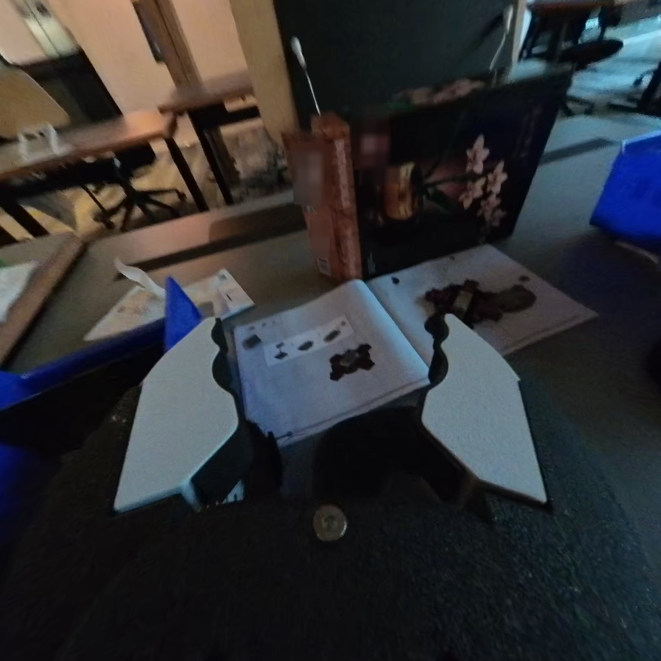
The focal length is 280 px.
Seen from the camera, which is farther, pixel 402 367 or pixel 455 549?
pixel 402 367

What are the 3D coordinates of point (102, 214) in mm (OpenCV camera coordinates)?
(-1967, -998, 2396)

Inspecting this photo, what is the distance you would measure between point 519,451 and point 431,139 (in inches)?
12.66

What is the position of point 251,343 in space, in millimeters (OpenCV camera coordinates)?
(-100, 16, 354)

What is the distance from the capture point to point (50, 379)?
1.015 ft

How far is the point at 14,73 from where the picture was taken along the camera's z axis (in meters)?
1.158

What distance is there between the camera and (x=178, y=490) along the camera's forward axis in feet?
0.194

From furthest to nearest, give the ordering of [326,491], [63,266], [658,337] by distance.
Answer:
[63,266] > [658,337] > [326,491]

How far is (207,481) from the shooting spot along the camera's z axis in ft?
0.208

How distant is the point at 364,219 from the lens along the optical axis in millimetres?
331

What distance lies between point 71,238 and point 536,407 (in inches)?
31.73

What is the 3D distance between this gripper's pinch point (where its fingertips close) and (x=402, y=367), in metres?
0.175

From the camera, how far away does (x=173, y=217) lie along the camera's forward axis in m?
2.262

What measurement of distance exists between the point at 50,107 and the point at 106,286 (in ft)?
5.076

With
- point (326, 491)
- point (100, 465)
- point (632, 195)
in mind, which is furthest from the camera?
point (632, 195)

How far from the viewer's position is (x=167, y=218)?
2.267 m

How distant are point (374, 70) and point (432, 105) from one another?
0.419ft

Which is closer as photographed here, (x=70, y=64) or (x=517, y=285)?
(x=517, y=285)

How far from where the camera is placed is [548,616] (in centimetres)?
4.0

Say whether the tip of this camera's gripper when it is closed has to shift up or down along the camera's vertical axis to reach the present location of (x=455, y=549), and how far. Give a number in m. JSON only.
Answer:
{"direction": "down", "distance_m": 0.045}

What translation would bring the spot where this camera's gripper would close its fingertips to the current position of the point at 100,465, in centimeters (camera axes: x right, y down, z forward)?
(-5.3, 4.0, -8.1)

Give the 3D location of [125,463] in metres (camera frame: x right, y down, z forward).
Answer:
(-0.047, 0.031, 0.064)

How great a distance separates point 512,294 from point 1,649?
16.43 inches

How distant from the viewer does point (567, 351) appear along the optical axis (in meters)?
0.282

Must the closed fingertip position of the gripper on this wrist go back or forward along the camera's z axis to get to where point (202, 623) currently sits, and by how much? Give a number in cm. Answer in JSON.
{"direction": "back", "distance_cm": 10.5}

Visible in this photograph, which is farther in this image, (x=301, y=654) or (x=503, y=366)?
(x=503, y=366)

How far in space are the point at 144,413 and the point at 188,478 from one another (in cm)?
2.7
